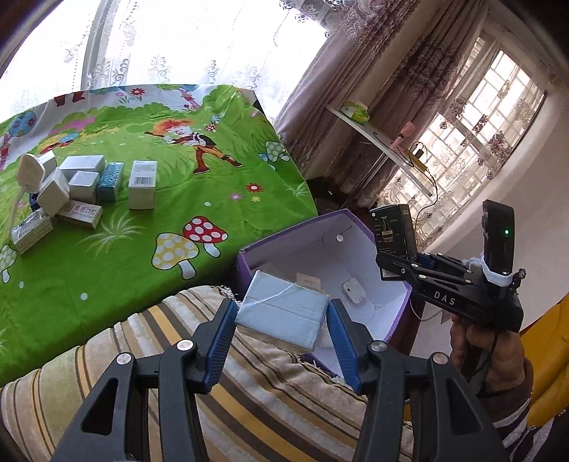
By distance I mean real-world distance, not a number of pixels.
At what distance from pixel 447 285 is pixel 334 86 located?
1.050m

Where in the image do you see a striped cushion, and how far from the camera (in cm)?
(270, 387), 13.6 cm

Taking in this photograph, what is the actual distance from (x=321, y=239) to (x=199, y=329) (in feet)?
1.599

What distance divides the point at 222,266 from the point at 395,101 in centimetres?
161.5

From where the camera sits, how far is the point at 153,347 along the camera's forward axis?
0.135 m

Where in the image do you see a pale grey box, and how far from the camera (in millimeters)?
(284,316), 111 millimeters

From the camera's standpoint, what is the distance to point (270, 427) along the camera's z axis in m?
0.108

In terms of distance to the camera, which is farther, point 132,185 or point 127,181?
point 127,181

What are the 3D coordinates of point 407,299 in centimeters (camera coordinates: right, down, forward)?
(25.8, 10.8, 38.5)

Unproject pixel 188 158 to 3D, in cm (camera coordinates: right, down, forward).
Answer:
(-17.9, -17.0, 37.6)

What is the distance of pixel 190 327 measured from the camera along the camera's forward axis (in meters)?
0.162

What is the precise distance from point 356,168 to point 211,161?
1.471m

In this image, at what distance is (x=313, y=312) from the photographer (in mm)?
114

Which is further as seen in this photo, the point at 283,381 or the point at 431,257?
the point at 431,257

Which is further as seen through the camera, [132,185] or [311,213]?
[311,213]

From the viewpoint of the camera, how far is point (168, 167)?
342 mm

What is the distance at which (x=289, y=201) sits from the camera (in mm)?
413

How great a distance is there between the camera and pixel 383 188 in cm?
162.6

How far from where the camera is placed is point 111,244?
0.217 m
